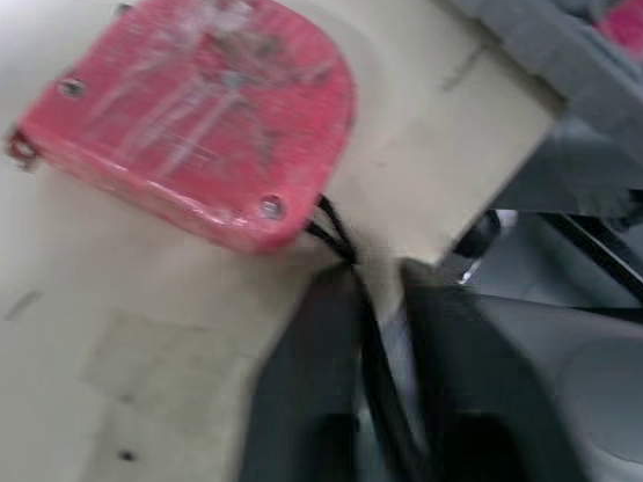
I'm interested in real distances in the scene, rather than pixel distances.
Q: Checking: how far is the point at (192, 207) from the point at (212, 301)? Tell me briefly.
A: Around 2.3 centimetres, point to point.
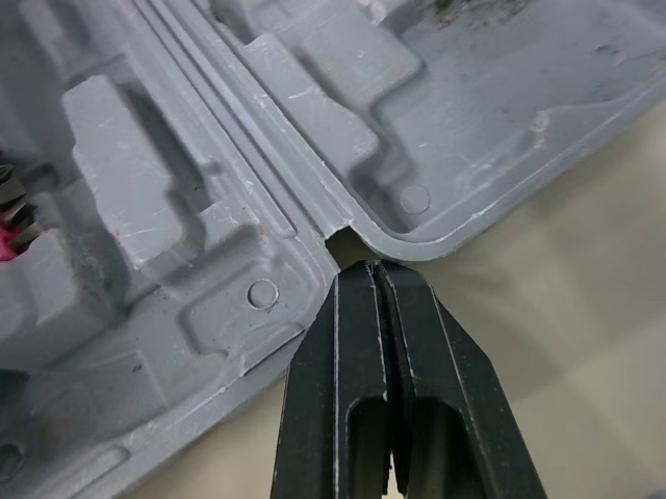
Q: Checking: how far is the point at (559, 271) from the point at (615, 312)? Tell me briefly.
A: Around 1.6 centimetres, point to point.
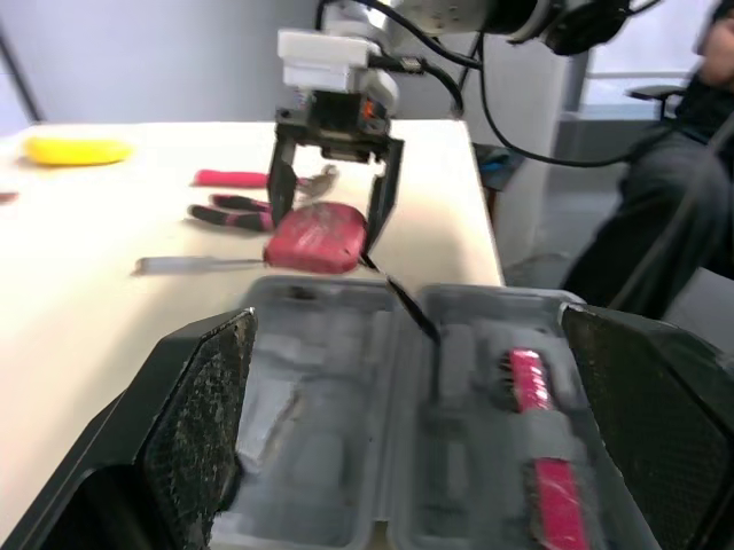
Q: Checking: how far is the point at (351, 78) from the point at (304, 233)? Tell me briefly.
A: Around 9.5 centimetres, point to point.
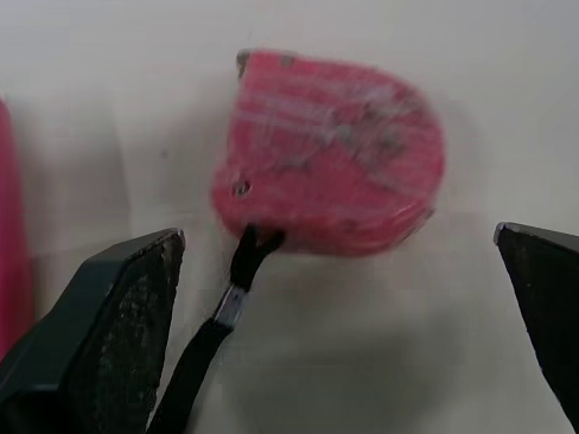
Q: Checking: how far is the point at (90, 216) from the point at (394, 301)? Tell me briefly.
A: Around 8.1 centimetres, point to point.
